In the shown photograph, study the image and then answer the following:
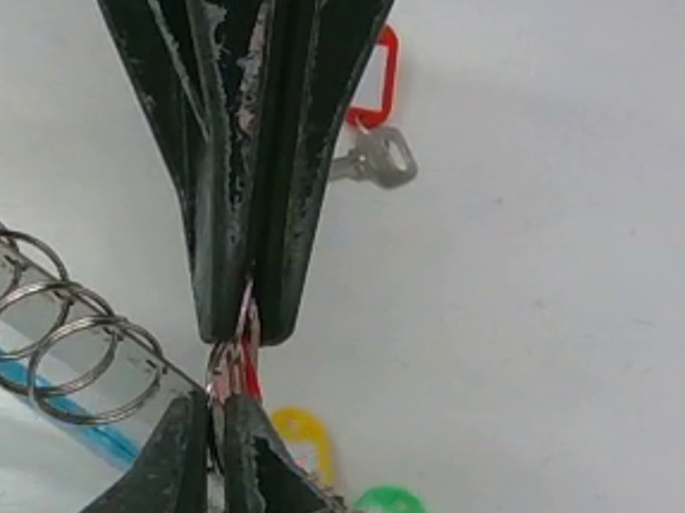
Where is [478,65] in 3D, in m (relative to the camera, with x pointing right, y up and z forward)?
(0.054, 0.078, 0.395)

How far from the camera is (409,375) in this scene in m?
0.321

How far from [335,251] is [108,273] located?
81 millimetres

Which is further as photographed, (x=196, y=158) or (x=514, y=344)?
(x=514, y=344)

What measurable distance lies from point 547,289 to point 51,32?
20.5cm

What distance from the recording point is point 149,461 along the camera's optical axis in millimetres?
109

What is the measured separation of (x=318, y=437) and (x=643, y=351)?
0.443ft

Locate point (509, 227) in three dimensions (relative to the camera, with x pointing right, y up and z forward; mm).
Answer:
(62, 10, 364)

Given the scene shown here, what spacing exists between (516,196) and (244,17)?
253 mm

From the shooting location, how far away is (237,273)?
0.151 metres

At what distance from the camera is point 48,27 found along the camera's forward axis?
0.333 meters

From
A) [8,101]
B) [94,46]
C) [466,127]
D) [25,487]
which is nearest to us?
[25,487]

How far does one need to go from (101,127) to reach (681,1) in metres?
0.282

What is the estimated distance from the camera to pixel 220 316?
0.155 meters

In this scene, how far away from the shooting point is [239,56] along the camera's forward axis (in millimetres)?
135

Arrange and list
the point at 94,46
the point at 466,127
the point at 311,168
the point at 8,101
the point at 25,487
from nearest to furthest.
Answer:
the point at 311,168, the point at 25,487, the point at 8,101, the point at 94,46, the point at 466,127

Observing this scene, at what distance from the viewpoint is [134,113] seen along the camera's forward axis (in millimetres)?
329

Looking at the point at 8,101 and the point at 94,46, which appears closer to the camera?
the point at 8,101

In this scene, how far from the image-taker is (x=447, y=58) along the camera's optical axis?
39.1 cm

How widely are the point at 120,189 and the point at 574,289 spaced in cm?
17.2

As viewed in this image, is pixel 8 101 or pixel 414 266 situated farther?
pixel 414 266

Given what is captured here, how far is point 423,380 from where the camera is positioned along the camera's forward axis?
0.322 meters

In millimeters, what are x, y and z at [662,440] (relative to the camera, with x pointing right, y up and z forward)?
(113, -66, 345)
